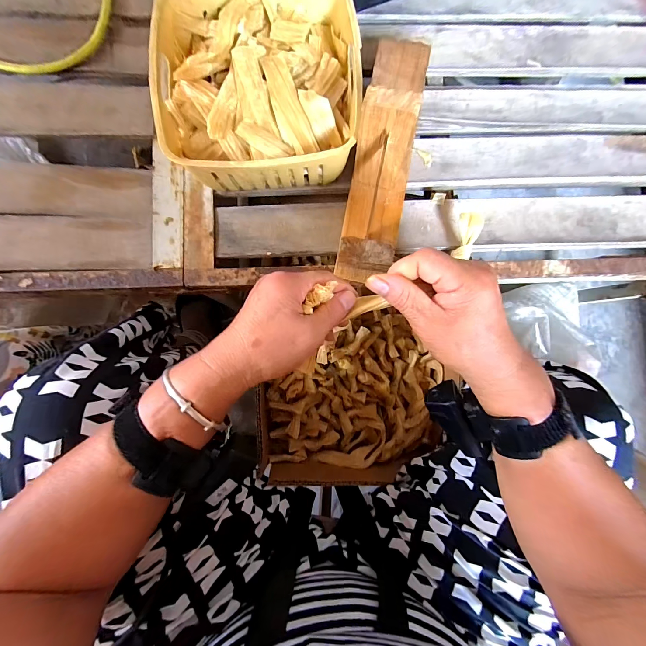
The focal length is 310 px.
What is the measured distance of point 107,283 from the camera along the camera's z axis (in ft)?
1.092

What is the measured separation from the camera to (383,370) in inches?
19.51

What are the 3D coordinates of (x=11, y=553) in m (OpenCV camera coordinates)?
(-0.180, 0.134, 0.177)

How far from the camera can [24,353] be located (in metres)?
0.294

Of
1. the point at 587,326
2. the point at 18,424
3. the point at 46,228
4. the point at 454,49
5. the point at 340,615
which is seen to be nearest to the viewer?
the point at 18,424

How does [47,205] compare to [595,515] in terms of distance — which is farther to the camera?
[47,205]

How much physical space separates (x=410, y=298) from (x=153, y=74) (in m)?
0.301

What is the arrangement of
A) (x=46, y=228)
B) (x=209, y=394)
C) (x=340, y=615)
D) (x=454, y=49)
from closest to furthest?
(x=209, y=394)
(x=340, y=615)
(x=46, y=228)
(x=454, y=49)

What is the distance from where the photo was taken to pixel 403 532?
0.335 meters

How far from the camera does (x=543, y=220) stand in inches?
13.80

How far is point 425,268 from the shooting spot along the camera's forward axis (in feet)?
0.706

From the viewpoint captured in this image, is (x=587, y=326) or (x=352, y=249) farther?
(x=587, y=326)

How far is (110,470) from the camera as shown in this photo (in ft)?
0.649

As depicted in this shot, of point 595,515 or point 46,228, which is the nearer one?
point 595,515

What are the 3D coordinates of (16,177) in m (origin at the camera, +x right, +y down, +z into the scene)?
(-0.338, -0.160, 0.337)

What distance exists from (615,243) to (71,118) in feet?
2.092

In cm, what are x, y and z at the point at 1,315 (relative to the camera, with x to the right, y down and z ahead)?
(-40.8, -1.0, 38.8)

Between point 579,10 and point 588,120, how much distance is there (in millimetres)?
147

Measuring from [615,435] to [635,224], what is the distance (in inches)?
9.96

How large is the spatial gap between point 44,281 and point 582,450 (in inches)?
20.42

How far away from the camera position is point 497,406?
0.228 m

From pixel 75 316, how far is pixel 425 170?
55.3 centimetres

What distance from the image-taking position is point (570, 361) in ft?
2.021
